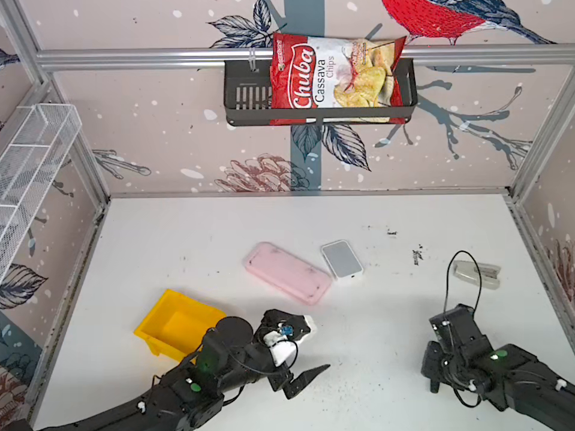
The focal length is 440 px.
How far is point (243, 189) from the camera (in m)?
1.27
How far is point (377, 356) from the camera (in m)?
0.93
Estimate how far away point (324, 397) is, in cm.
87.2
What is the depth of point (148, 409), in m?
0.55
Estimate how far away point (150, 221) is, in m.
1.20
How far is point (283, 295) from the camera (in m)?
1.01
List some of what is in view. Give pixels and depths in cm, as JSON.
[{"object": "small grey white box", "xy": [342, 262], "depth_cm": 106.2}]
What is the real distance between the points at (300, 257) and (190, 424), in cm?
54.3
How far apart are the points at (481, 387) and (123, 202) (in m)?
1.02
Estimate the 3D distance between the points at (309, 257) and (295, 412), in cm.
37.2
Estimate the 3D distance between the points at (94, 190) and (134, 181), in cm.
10.9
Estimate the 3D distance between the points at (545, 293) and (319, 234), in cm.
55.7
